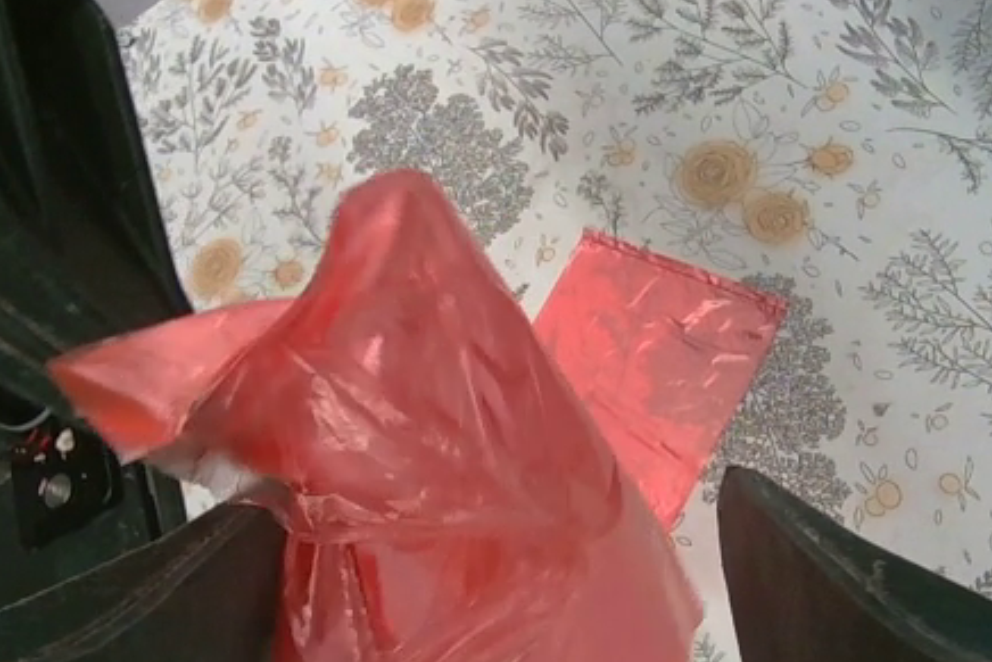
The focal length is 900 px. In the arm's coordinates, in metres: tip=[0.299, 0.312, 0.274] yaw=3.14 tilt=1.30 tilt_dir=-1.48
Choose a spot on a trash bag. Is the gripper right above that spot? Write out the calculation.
Trash bag: pixel (472, 535)
Where the gripper would land: (513, 488)
Error right in the image ~ 0.000 m
Error up in the image ~ -0.012 m
Image right, in the arm's axes = (cos(yaw), sin(yaw)) = (cos(3.14), sin(3.14)) = (-1.000, 0.002)
Image up, in the arm's axes = (-sin(yaw), cos(yaw)) = (-0.002, -1.000)
Move = error right * image right + error up * image up = 0.000 * (-1.000, 0.002) + (-0.012) * (-0.002, -1.000) = (0.000, 0.012) m
New position = tip + move = (0.299, 0.312) + (0.000, 0.012) = (0.299, 0.324) m
Length of the move = sqrt(0.000**2 + 0.012**2) = 0.012 m
Lined up (within 0.02 m)? 0.012 < 0.02, so yes
